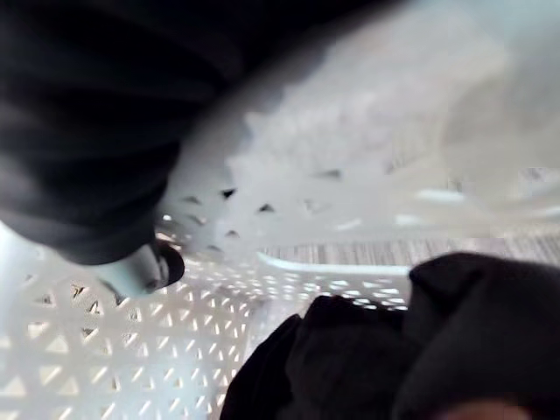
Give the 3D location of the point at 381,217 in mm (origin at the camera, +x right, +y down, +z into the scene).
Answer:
(28, -1, 67)

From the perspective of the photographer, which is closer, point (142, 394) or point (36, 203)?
point (36, 203)

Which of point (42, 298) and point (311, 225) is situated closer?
point (311, 225)

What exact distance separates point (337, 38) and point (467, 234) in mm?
58

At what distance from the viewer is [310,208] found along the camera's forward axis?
0.068 m

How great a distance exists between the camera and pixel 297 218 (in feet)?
0.253

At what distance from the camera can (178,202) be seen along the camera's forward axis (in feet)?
0.260

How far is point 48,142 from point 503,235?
9.2 cm

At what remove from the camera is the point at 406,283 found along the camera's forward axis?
10.0 cm

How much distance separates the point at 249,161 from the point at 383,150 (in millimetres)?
27

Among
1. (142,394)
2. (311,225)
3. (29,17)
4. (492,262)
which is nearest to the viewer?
(29,17)

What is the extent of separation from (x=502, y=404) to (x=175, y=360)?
6.64 inches

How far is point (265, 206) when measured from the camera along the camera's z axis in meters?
0.073

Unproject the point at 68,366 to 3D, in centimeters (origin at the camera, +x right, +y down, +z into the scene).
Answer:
(-9.4, 6.7, 12.1)

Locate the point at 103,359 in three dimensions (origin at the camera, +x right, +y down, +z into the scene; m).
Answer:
(-0.084, 0.069, 0.131)

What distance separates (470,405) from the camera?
0.144ft

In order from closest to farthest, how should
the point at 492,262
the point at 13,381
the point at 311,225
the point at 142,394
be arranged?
the point at 492,262, the point at 311,225, the point at 13,381, the point at 142,394

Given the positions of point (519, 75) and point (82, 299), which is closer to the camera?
point (519, 75)

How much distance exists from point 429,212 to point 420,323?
2.5 cm

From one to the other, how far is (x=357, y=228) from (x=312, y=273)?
1.68 inches

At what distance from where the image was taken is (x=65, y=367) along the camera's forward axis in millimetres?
120

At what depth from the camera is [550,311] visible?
40 mm

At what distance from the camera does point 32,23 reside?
29 mm
